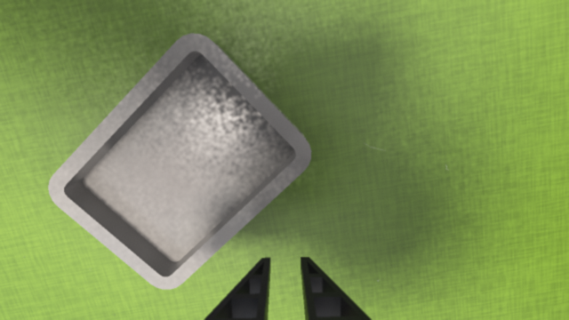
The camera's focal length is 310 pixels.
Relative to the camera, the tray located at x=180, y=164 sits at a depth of 14.7 centimetres.
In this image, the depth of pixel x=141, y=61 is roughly 14.0 centimetres.
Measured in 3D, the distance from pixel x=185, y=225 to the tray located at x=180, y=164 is 3.1 centimetres.
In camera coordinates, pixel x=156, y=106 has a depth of 14.1 centimetres.
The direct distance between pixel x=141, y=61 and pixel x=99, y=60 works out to 1.9 centimetres.
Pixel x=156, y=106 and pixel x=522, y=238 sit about 19.4 centimetres from each other.
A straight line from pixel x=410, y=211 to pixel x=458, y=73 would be 6.9 centimetres long.
